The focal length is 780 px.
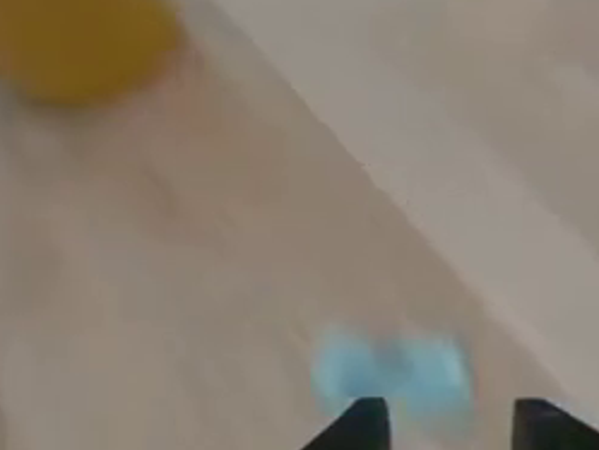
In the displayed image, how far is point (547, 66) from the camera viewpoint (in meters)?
0.354

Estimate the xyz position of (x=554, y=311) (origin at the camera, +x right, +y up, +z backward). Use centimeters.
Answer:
(9.5, -3.2, -28.1)

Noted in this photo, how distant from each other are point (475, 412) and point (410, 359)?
0.107ft

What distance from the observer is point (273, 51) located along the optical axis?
41.8 cm

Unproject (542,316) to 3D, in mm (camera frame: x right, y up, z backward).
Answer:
(91, -34, -281)

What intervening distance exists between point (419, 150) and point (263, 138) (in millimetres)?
79

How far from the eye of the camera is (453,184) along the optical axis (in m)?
0.331

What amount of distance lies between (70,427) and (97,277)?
0.072 m

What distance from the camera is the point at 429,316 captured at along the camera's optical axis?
0.970ft

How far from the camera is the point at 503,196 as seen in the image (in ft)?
1.046

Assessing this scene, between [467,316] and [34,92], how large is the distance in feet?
0.909

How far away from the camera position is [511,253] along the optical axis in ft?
0.987

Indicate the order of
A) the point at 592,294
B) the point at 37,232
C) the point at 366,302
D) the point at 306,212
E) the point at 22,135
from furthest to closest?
the point at 22,135, the point at 37,232, the point at 306,212, the point at 366,302, the point at 592,294

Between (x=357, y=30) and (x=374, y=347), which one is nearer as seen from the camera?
(x=374, y=347)

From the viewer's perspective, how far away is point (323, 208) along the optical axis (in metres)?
0.344

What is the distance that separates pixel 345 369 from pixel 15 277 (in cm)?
17.3

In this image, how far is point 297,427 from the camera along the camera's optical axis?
0.934ft

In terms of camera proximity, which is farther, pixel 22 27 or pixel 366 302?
pixel 22 27

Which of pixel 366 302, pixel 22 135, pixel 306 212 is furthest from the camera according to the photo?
pixel 22 135

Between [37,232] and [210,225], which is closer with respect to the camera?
[210,225]

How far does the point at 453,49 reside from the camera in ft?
1.243

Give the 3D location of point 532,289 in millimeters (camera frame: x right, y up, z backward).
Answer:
(89, -25, -288)

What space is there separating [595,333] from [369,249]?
98 mm
